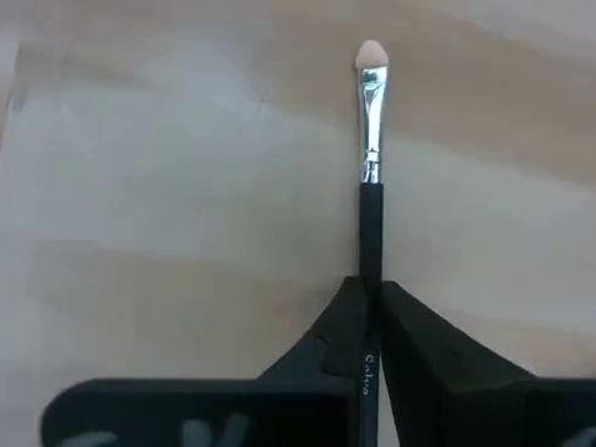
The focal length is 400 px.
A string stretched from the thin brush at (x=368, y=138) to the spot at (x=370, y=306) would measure 4 cm.
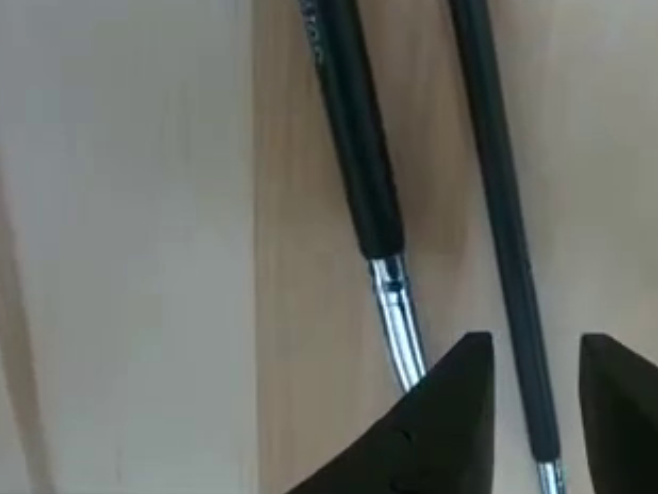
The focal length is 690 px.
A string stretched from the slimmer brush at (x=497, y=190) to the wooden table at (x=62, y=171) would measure 7 cm.
